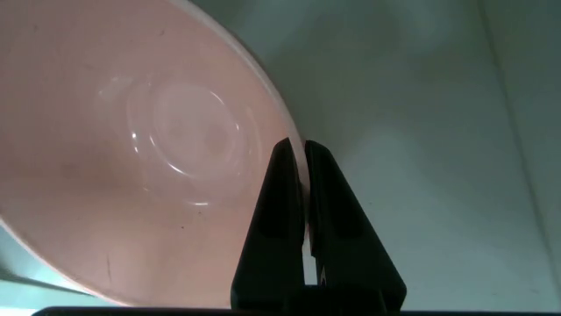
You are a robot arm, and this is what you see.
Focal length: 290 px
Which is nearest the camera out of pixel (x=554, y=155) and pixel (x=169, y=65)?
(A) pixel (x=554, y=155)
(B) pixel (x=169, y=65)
B
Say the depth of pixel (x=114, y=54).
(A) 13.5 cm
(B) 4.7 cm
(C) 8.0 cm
A
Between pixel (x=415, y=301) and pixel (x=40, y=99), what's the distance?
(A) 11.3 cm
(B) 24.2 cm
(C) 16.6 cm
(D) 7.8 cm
B
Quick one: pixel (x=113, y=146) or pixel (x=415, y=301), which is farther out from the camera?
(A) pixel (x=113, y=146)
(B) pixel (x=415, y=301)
B
